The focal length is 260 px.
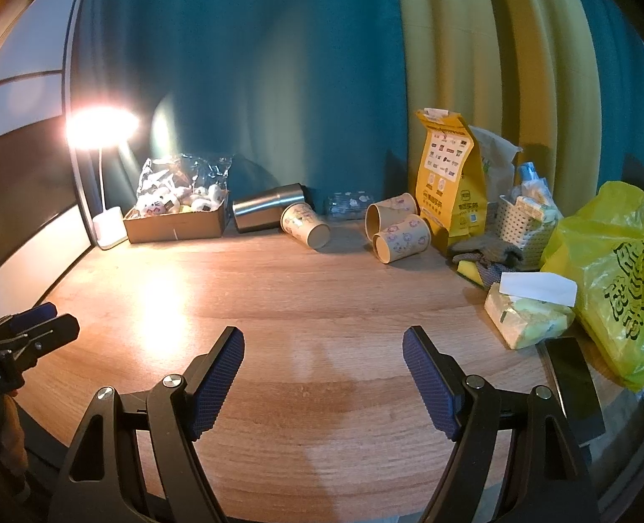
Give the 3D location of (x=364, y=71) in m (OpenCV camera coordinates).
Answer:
(0.092, -0.414, 0.444)

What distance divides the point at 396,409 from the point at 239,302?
248 millimetres

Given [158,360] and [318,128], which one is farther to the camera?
[318,128]

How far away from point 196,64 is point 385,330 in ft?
2.069

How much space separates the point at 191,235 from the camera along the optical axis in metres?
0.508

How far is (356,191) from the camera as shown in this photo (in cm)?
57.8

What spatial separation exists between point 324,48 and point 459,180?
0.390m

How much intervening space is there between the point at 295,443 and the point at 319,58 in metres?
0.637

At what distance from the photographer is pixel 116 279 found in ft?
1.244

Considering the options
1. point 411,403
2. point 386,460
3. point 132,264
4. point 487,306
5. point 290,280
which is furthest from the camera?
point 132,264

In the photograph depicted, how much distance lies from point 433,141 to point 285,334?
44.1cm

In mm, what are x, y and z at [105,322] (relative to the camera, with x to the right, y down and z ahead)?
(-335, 96, 287)

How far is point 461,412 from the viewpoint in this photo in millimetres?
62

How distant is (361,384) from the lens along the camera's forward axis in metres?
0.241

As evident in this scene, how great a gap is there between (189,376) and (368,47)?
62.4 cm

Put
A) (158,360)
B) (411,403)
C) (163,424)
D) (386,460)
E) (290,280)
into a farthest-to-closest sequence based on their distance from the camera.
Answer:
(290,280), (158,360), (411,403), (386,460), (163,424)

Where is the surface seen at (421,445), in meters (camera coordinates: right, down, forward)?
(0.090, 0.166, 0.176)

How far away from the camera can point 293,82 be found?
1.487 ft

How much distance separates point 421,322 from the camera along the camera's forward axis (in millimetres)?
310

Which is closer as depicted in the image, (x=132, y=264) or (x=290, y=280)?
(x=290, y=280)

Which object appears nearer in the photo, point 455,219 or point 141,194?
point 455,219

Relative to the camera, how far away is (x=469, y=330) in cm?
28.9

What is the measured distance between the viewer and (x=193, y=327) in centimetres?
30.3
